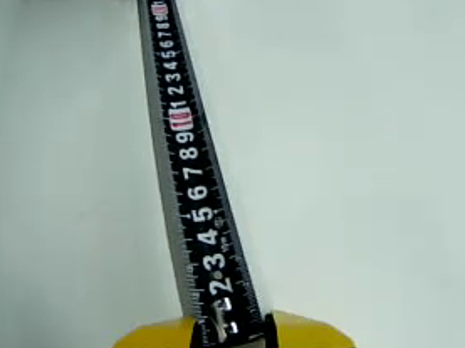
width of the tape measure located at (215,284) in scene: 27 millimetres
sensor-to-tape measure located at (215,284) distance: 124 millimetres
